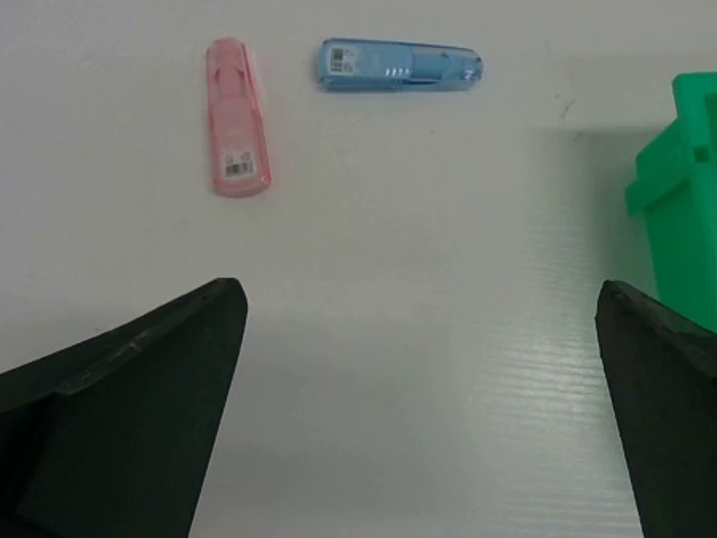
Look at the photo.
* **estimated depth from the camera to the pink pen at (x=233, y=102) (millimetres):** 310
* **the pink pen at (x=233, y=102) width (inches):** 1
